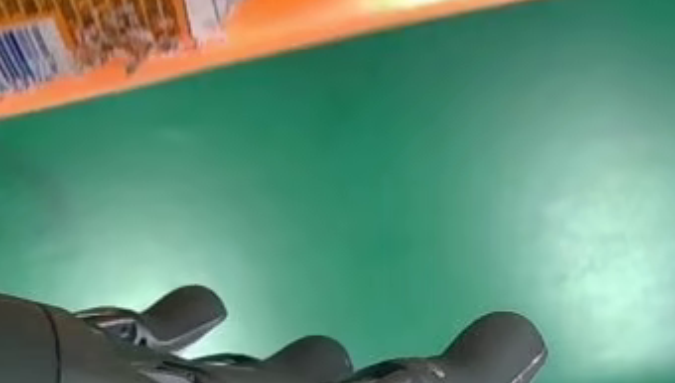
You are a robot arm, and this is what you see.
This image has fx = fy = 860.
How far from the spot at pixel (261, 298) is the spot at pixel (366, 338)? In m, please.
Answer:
0.076
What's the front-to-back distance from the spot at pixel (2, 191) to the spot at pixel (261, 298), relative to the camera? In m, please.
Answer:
0.094
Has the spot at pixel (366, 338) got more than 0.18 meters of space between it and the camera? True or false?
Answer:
true
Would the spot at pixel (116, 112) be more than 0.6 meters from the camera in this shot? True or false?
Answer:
false
